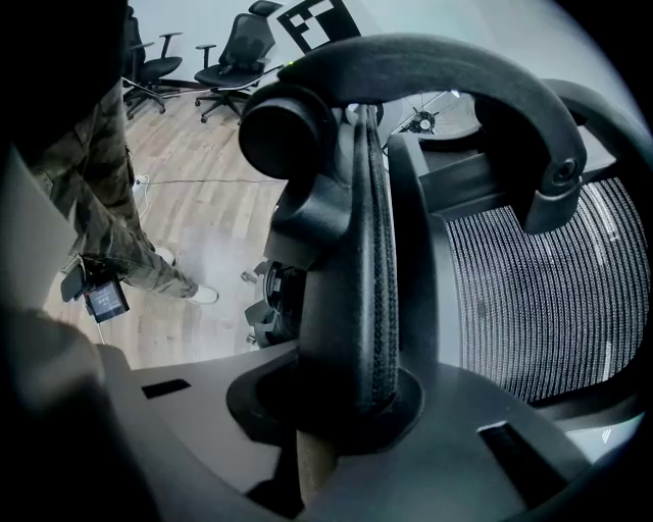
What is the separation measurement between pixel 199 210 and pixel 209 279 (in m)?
0.479

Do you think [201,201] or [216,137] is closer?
[201,201]

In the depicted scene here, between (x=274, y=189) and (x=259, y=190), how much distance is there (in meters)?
0.131

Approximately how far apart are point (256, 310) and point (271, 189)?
41.13 inches

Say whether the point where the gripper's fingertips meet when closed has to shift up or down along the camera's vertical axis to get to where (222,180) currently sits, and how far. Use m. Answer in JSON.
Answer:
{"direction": "up", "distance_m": 0.645}

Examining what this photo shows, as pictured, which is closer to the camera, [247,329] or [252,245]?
[247,329]

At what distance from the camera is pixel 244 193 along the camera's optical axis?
1038 mm

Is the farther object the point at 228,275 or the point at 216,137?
the point at 216,137

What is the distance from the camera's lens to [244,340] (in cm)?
80.9

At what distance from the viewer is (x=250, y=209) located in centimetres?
103.9

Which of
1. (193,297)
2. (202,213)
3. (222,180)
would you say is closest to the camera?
(193,297)

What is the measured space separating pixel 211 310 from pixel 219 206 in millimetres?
694

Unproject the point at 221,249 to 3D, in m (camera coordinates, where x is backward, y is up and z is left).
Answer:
(-0.874, 0.062, 0.678)

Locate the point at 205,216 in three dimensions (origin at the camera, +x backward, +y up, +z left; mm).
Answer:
(-853, 283, 816)

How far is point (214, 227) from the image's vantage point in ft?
2.870

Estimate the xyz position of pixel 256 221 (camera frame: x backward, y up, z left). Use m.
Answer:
(-1.043, 0.270, 0.516)

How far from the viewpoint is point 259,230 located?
1043 mm

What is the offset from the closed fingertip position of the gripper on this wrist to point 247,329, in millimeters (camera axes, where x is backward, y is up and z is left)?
(-730, -384, 487)

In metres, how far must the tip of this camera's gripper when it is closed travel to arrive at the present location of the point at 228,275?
0.973

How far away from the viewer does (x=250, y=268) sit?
3.110ft

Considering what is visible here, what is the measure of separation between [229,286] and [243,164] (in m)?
0.999

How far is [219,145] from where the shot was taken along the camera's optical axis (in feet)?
3.264

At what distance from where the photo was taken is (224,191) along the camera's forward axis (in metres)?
0.958

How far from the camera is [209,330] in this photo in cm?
71.7

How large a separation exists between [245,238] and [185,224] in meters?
0.416

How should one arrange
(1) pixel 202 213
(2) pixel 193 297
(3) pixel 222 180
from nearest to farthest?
(2) pixel 193 297 < (1) pixel 202 213 < (3) pixel 222 180
